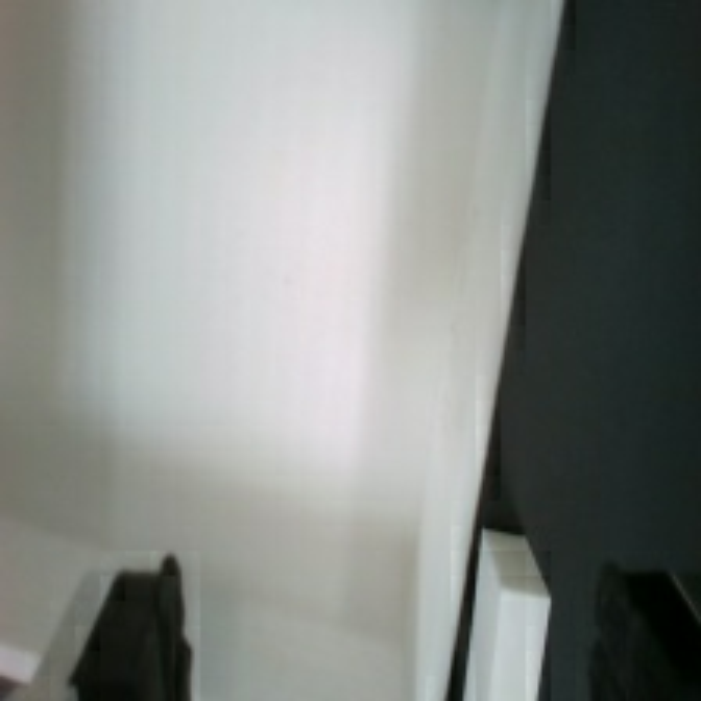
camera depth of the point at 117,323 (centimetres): 21.4
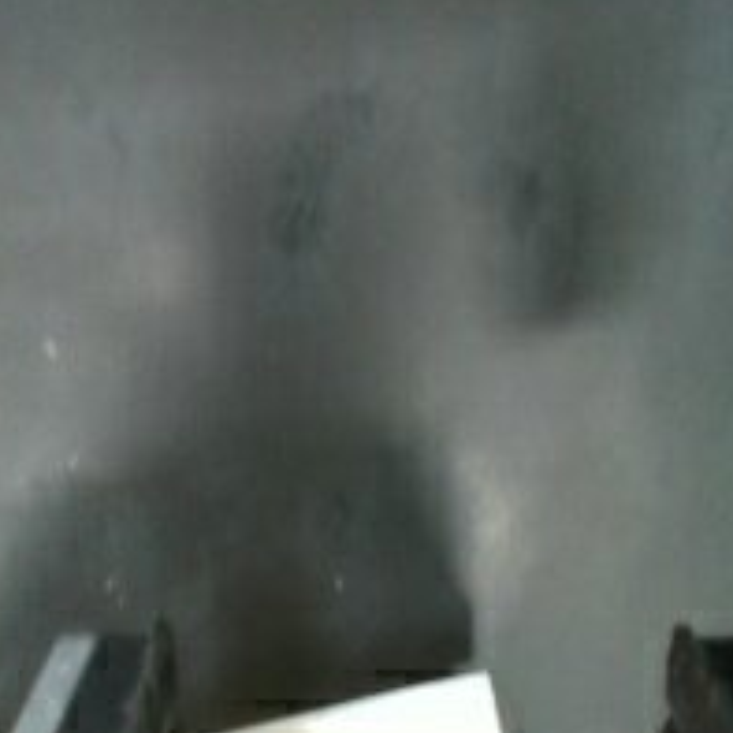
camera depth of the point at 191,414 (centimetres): 9.8
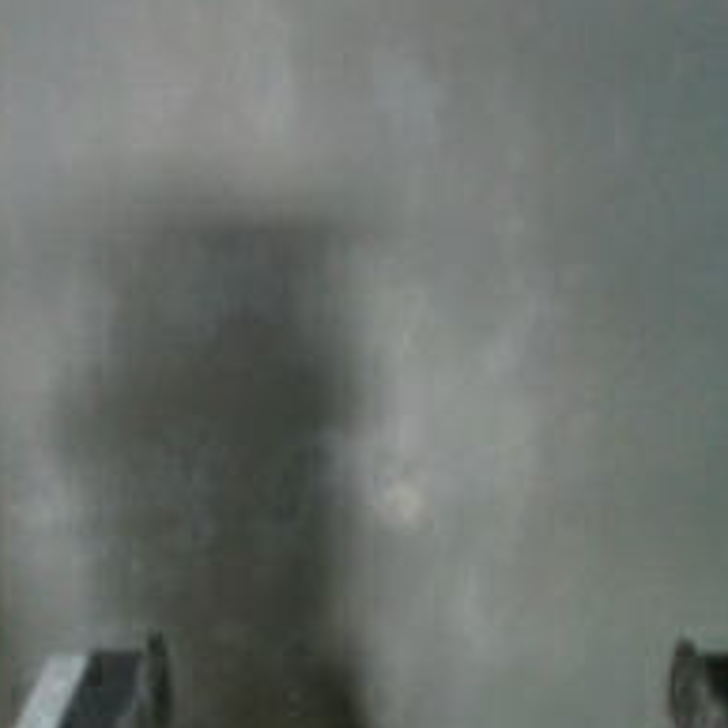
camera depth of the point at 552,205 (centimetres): 14.6
